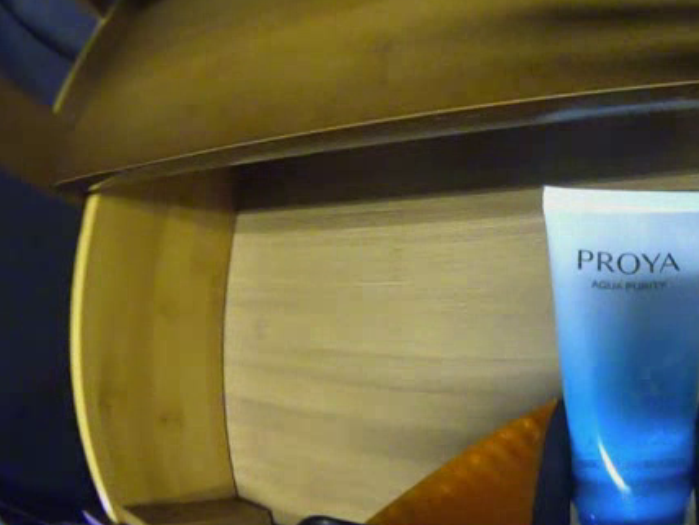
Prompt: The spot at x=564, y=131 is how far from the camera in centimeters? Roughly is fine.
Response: 20 cm.

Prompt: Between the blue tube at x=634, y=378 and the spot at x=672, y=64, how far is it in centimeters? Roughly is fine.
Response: 8 cm.

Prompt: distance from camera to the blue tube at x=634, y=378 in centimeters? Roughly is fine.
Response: 10 cm.

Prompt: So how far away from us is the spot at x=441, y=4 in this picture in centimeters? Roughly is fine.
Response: 13 cm.

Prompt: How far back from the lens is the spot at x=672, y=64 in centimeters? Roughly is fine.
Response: 9 cm.

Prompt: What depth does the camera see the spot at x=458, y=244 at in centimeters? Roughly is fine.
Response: 22 cm.

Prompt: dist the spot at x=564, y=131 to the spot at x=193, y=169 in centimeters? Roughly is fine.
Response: 15 cm.

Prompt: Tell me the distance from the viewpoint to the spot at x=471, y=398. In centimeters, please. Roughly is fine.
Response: 20 cm.

